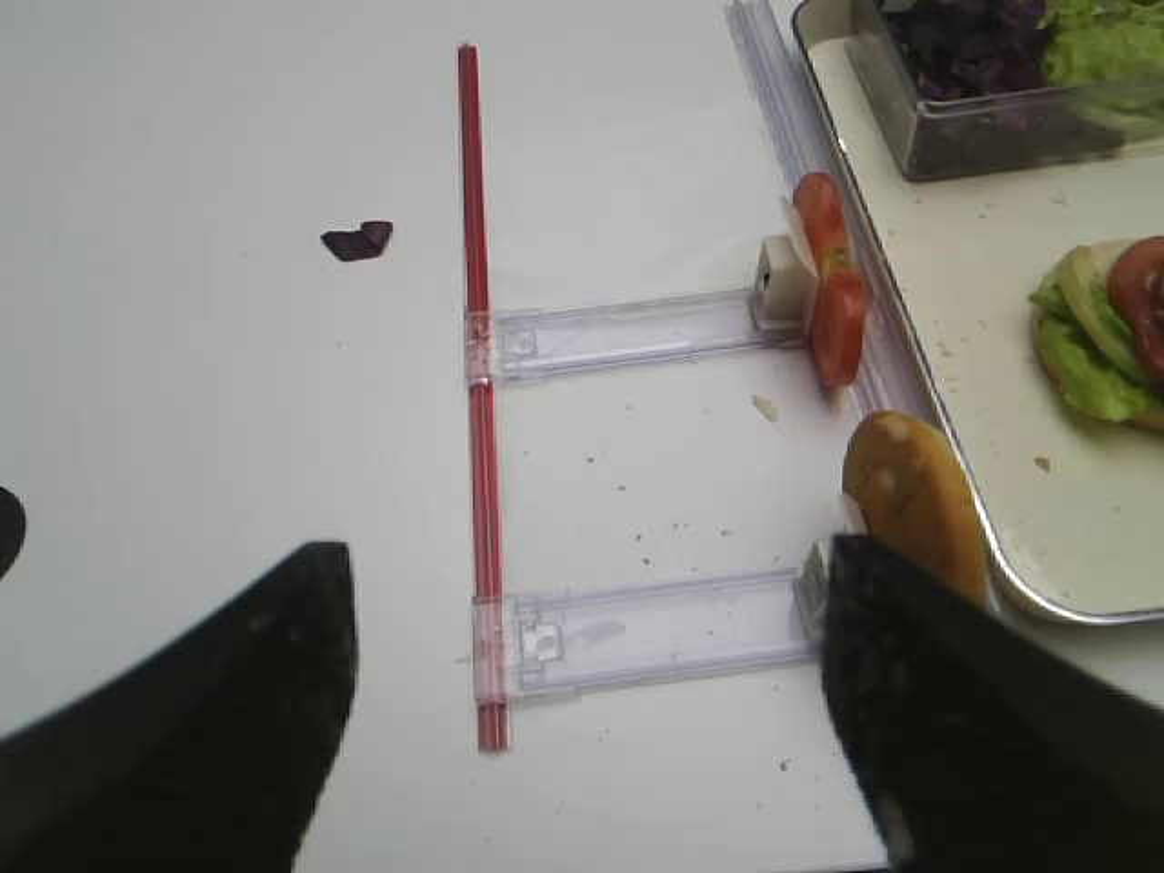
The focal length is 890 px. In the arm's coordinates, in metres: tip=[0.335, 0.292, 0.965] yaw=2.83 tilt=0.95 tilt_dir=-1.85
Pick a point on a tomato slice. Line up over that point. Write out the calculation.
Tomato slice: pixel (839, 319)
Going straight down, the gripper lands at: (606, 827)
Offset right in the picture: about 0.094 m
Offset up in the picture: about 0.170 m
Picture right, in the arm's axes = (cos(yaw), sin(yaw)) = (cos(2.83), sin(2.83)) = (-0.952, 0.307)
Picture up, in the arm's axes = (-sin(yaw), cos(yaw)) = (-0.307, -0.952)
Move = offset right * picture right + offset up * picture up = 0.094 * (-0.952, 0.307) + 0.170 * (-0.307, -0.952) = (-0.142, -0.133) m
Goal = tip + move = (0.335, 0.292) + (-0.142, -0.133) = (0.193, 0.159) m
Distance to move = sqrt((-0.142)^2 + (-0.133)^2) = 0.195 m
Already lined up (within 0.02 m)? 0.195 >= 0.02, so no
